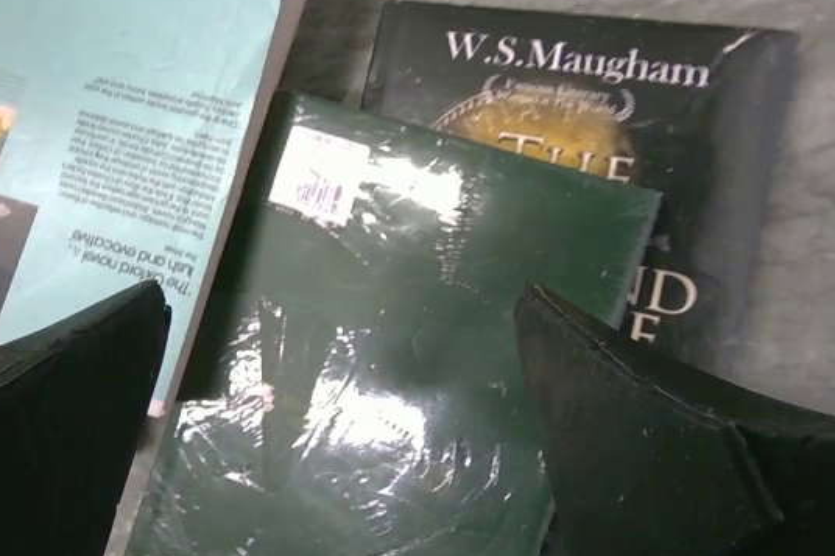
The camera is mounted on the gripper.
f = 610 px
> If the dark green book at (351, 452) were packed so it is in the same image column as the teal book at (84, 175), would that mean pushing it left?
yes
> If something were placed exactly halfway between the dark green book at (351, 452) and the teal book at (84, 175), would it appear to the left of the dark green book at (351, 452)?
yes
